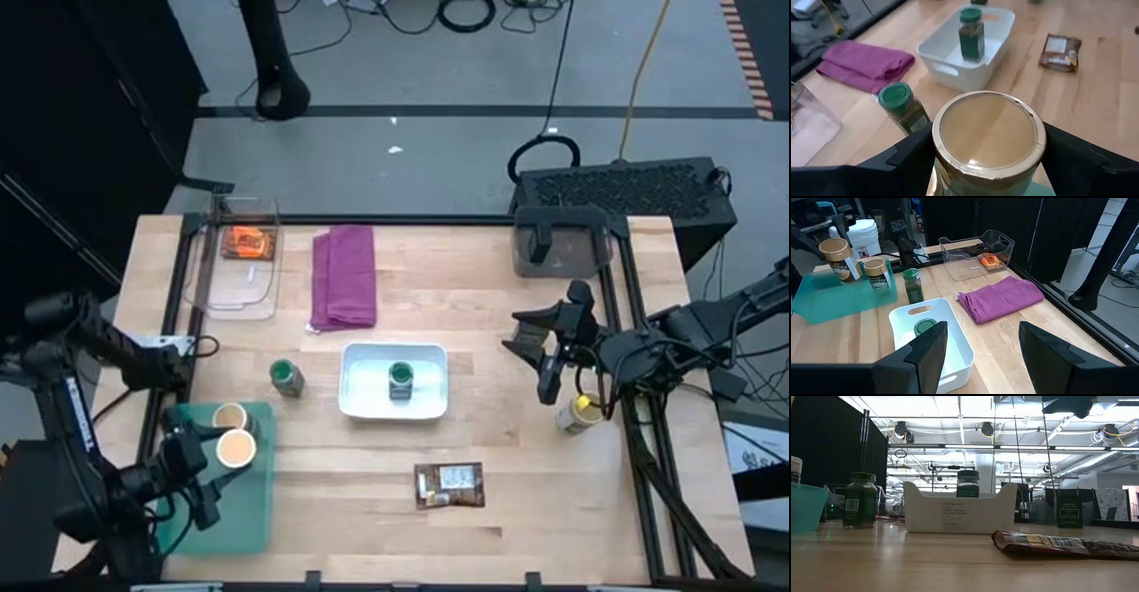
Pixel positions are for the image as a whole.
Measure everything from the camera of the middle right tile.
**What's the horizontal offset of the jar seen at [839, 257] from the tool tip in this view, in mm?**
297 millimeters left

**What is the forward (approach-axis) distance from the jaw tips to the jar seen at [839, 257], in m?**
roughly 0.306 meters

